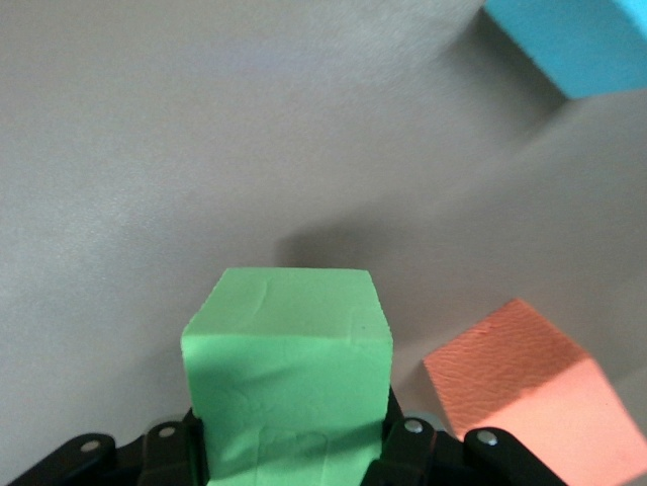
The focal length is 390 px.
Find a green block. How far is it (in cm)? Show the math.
Position in the image: (288, 346)
Edge pixels: (188, 377), (389, 377)
Size in the image = 389 − 188 = 201 px
Actual size ≈ 5.7 cm
Distance = focal length × actual size / size in the image = 390 × 5.7 / 201 = 11.1 cm
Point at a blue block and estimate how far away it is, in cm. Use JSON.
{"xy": [587, 45], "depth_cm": 14.0}
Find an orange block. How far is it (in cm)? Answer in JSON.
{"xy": [513, 374], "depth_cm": 16.5}
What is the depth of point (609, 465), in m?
0.158
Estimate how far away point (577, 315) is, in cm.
20.5
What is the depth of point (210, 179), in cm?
18.6
